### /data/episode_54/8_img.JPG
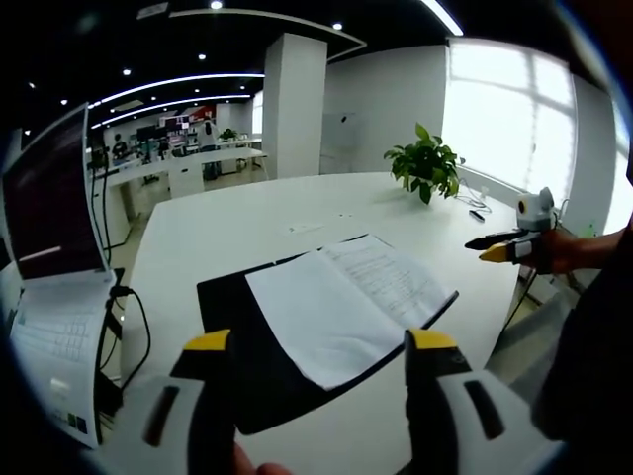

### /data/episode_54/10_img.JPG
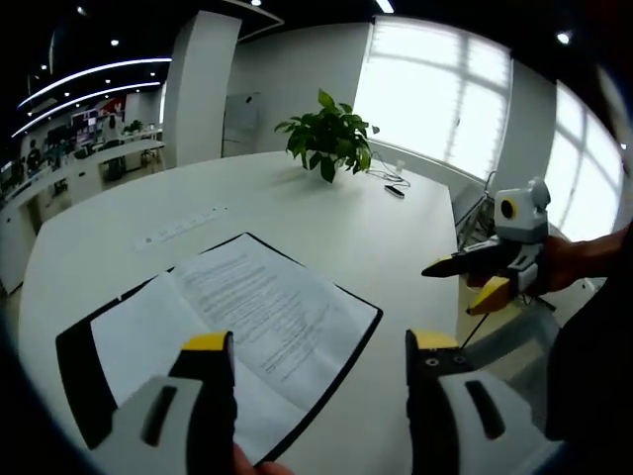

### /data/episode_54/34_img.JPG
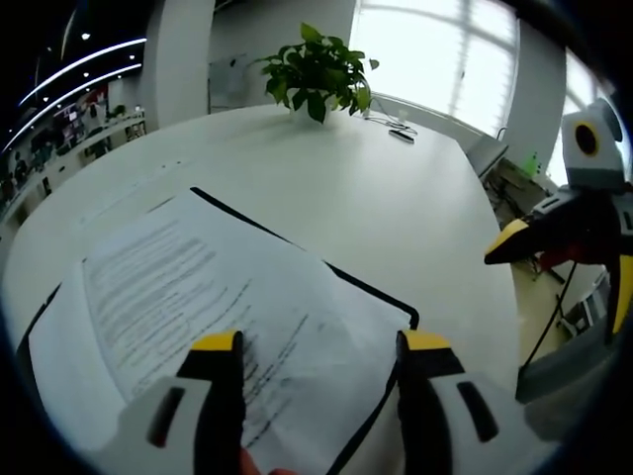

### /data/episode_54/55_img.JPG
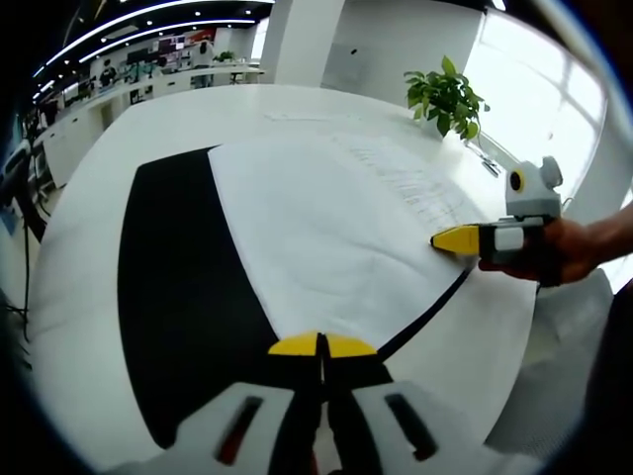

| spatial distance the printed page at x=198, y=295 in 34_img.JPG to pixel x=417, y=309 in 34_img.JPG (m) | 0.18 |
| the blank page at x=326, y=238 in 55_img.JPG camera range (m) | 0.18 |
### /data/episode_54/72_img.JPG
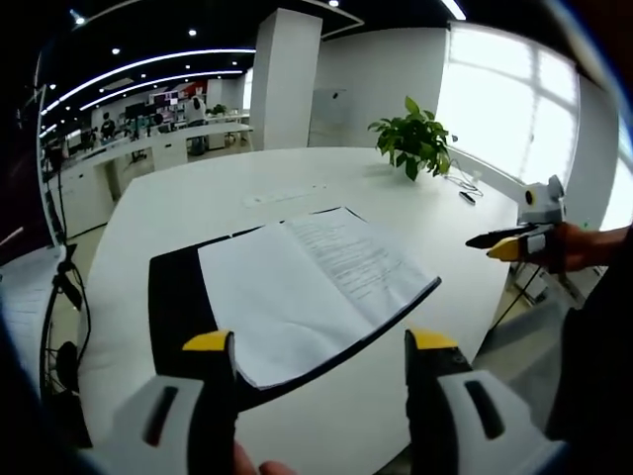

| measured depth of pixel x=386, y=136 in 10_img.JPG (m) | 2.12 |
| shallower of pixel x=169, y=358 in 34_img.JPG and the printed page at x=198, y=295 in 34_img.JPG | pixel x=169, y=358 in 34_img.JPG |
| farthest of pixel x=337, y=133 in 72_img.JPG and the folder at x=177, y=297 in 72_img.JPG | pixel x=337, y=133 in 72_img.JPG |
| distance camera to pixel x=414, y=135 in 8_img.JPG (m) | 2.32 |
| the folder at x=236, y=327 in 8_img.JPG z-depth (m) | 0.31 |
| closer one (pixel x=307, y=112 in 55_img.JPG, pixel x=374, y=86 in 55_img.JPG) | pixel x=307, y=112 in 55_img.JPG |
